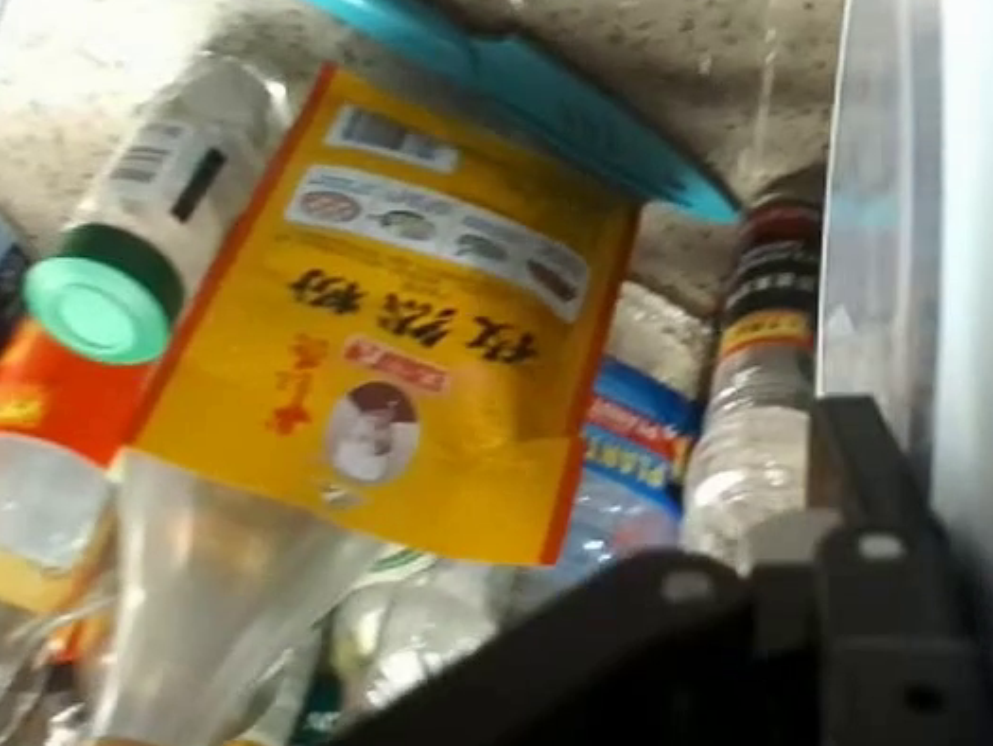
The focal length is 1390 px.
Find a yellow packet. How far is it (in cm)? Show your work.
Pixel: (390, 345)
Edge pixels: (222, 252), (587, 405)
Size in the image = √((587 - 222)² + (405 - 252)²) = 396 px
Real size ≈ 11.6 cm
Depth = focal length · real size / size in the image = 1390 · 11.6 / 396 = 40.7 cm
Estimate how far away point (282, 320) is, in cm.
39.5
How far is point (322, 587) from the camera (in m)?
0.386
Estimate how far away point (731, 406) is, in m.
0.399
